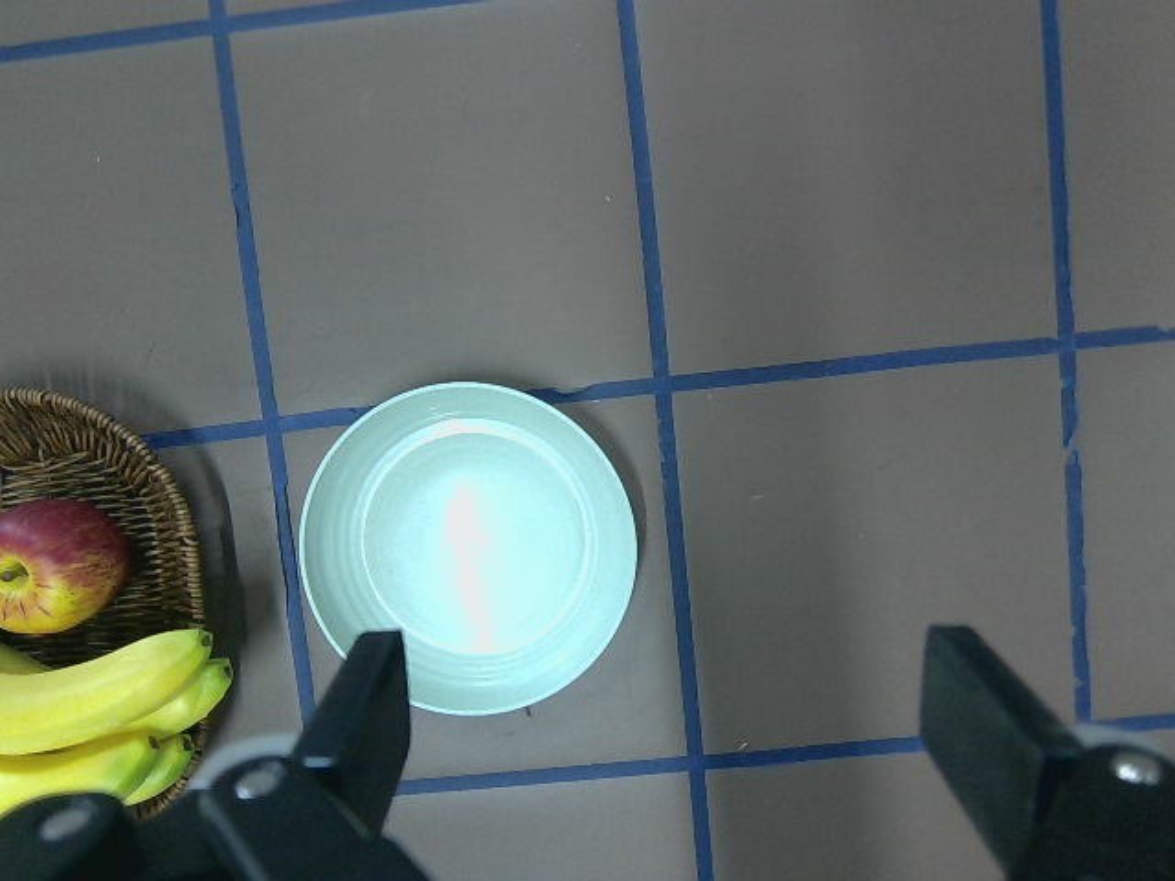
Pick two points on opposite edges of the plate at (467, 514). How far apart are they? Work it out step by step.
Actual size ≈ 19.8 cm
Edges: (329, 451), (609, 640)
Apparent size = √((609 - 329)² + (640 - 451)²) = 338 px
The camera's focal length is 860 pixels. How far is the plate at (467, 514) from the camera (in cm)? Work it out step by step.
Distance = focal length · actual size / apparent size = 860 · 19.8 / 338 = 50.4 cm
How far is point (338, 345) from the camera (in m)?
0.515
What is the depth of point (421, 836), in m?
0.543
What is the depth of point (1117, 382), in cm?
50.6
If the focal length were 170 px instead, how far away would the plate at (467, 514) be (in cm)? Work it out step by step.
Distance = focal length · actual size / apparent size = 170 · 19.8 / 338 = 10.0 cm
